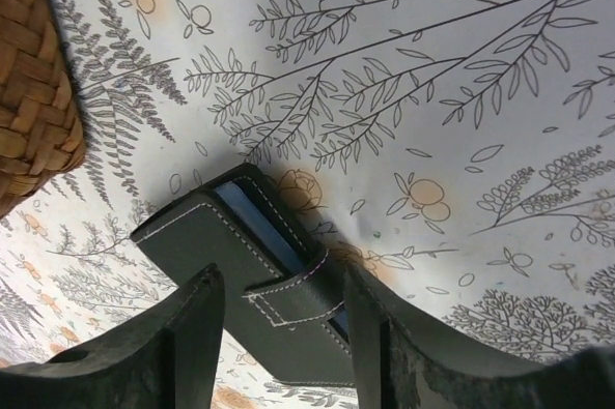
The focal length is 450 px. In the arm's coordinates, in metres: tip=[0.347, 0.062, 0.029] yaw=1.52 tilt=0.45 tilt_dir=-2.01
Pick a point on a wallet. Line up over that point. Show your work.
Wallet: pixel (228, 226)
Spot straight below the gripper: (297, 249)
Gap right in the image ≈ -0.022 m
Gap up in the image ≈ 0.009 m
Image right, in the arm's axes = (cos(yaw), sin(yaw)) = (cos(1.52), sin(1.52)) = (0.051, 0.999)
Image up, in the arm's axes = (-sin(yaw), cos(yaw)) = (-0.999, 0.051)
Move = gap right * image right + gap up * image up = -0.022 * (0.051, 0.999) + 0.009 * (-0.999, 0.051) = (-0.010, -0.022) m
Target = tip + move = (0.347, 0.062) + (-0.010, -0.022) = (0.337, 0.040) m
Length of the move = sqrt((-0.010)^2 + (-0.022)^2) = 0.024 m
Lined up to begin with (within 0.02 m)? 0.024 >= 0.02, so no
